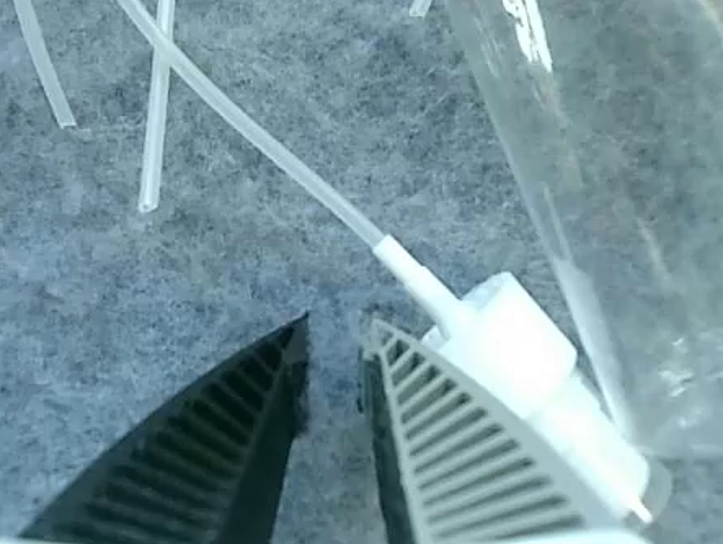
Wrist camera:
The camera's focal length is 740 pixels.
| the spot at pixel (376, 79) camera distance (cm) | 13.3 |
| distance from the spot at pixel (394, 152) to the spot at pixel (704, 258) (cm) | 5.6 |
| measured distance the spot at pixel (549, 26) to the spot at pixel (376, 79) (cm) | 3.2 |
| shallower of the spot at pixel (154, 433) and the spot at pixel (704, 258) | spot at pixel (154, 433) |
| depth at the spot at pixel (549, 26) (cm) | 13.0 |
